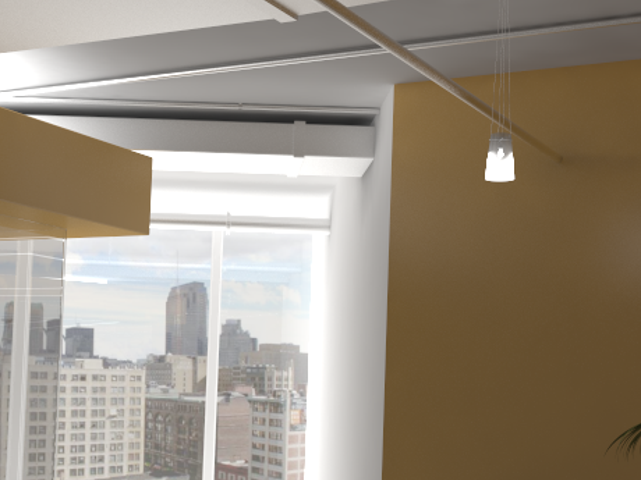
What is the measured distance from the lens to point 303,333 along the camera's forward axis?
1817 cm

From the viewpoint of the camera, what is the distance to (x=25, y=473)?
10.0 meters

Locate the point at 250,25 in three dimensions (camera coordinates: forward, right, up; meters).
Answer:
(8.83, -0.50, 1.51)

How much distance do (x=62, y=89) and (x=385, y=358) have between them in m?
3.56

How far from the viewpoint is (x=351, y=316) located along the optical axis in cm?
1275

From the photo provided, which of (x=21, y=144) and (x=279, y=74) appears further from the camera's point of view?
(x=279, y=74)

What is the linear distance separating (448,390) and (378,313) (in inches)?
44.2

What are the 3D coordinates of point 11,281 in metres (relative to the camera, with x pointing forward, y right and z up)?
(9.94, -2.52, -0.34)

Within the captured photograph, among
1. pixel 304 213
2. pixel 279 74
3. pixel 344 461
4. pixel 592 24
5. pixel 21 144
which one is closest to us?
pixel 592 24

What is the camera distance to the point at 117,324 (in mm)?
17947

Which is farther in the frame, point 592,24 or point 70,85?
point 70,85

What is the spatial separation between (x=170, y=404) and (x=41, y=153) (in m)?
8.87

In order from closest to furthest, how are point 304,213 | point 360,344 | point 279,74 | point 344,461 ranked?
point 279,74 → point 360,344 → point 344,461 → point 304,213

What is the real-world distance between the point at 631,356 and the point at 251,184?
6993mm

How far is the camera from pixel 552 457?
9.45 metres

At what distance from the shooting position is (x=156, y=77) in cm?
1008

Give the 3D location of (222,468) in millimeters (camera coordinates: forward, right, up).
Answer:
(17824, -1420, -3329)

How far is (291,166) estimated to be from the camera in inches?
467

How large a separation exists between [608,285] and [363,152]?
292 centimetres

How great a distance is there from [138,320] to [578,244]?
9.63 m

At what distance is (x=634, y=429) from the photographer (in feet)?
22.7

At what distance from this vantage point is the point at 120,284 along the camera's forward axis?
59.2ft

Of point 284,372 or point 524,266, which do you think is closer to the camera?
point 524,266
